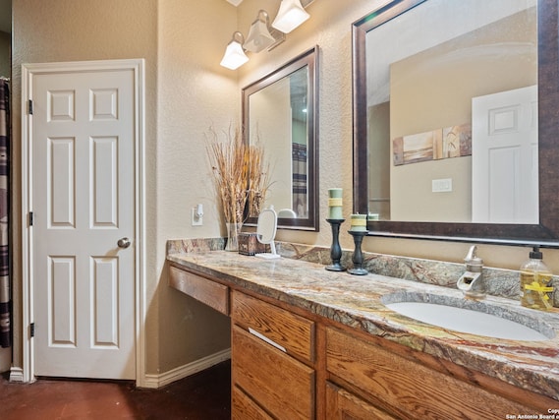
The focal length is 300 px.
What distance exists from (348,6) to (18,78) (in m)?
2.04

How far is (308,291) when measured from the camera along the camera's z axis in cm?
100

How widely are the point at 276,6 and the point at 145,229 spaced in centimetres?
164

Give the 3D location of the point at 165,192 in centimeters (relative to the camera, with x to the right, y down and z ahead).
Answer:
(-73, -11, 190)

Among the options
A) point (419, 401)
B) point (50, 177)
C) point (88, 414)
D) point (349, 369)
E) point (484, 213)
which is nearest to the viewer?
point (419, 401)

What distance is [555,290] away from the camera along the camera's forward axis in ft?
2.82

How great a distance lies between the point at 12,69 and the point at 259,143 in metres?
1.65

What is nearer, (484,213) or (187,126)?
(484,213)

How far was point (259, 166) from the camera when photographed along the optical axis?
2051 mm

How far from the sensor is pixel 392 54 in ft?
4.37

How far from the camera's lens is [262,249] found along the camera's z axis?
185cm

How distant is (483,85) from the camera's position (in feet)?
3.45

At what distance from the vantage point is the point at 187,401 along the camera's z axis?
1718 mm

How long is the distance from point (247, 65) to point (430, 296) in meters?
1.92

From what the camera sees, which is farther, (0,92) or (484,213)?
(0,92)

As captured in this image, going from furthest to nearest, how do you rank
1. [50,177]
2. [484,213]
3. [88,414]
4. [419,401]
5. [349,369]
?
[50,177]
[88,414]
[484,213]
[349,369]
[419,401]

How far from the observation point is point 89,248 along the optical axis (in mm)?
1860

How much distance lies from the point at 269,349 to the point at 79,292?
1460 mm

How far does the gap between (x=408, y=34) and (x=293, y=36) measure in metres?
0.76

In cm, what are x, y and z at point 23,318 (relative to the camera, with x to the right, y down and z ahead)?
(-162, 68, 187)

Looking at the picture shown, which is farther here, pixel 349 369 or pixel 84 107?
pixel 84 107

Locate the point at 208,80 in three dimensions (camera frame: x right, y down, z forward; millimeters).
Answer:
(-501, -916, 2115)

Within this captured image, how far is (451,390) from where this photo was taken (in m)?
0.61
